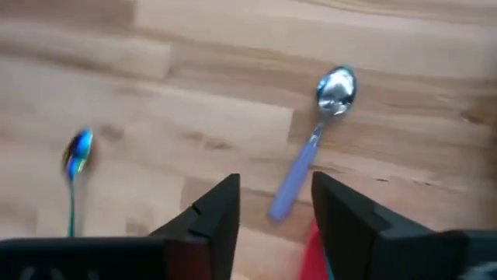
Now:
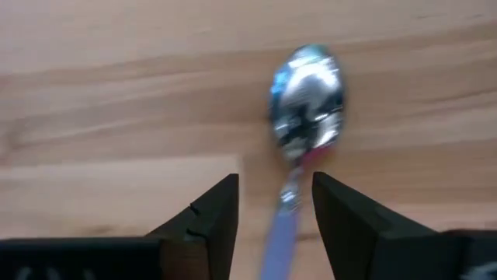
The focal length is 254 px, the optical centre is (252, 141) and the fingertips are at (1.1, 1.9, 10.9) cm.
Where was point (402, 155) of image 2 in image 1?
[378, 130]
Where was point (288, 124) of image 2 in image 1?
[323, 101]
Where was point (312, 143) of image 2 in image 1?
[334, 112]
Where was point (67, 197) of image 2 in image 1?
[185, 111]
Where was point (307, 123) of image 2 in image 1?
[333, 103]
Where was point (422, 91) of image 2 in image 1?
[392, 101]
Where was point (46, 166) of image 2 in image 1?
[182, 90]
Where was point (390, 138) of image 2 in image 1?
[373, 120]
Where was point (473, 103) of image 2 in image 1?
[416, 112]
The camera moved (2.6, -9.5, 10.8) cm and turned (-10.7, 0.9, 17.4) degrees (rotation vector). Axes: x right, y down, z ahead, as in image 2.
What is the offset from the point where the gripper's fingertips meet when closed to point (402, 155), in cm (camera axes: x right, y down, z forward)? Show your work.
Same point in image 1: (378, 130)
Lens distortion: small
Corrected for the turn = (378, 130) rotated by (10.7, -0.9, -17.4) degrees = (361, 44)
Parallax in y = 44 - 155 = -111 px
Pixels from centre = 44 - 141 = -97 px
Depth = (focal length × move down - pixels from centre × move ahead) / parallax = (254 × (-9.5) - (-97) × 10.8) / (-111) = (-2413 - (-1047.6)) / (-111) = -1365.4 / (-111) = 12.3 cm
Right of the camera = (x - centre x) × depth / focal length = (402 - 252) × 12.3 / 254 = 7.3 cm
Down from the camera = (y - centre y) × depth / focal length = (155 - 141) × 12.3 / 254 = 0.7 cm
Offset = (right, down, depth) - fingertips = (7.3, 0.7, 12.3) - (1.1, 1.9, 10.9) = (6.2, -1.2, 1.4) cm
Between the fingers? no
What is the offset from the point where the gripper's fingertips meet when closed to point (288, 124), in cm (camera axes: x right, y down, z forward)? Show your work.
Same point in image 1: (323, 101)
Lens distortion: small
Corrected for the turn = (323, 101) rotated by (10.7, -0.9, -17.4) degrees = (299, 31)
Parallax in y = 31 - 124 = -93 px
Pixels from centre = 31 - 141 = -110 px
Depth = (focal length × move down - pixels from centre × move ahead) / parallax = (254 × (-9.5) - (-110) × 10.8) / (-93) = (-2413 - (-1188)) / (-93) = -1225 / (-93) = 13.2 cm
Right of the camera = (x - centre x) × depth / focal length = (288 - 252) × 13.2 / 254 = 1.9 cm
Down from the camera = (y - centre y) × depth / focal length = (124 - 141) × 13.2 / 254 = -0.9 cm
Offset = (right, down, depth) - fingertips = (1.9, -0.9, 13.2) - (1.1, 1.9, 10.9) = (0.8, -2.8, 2.3) cm
Between the fingers? no
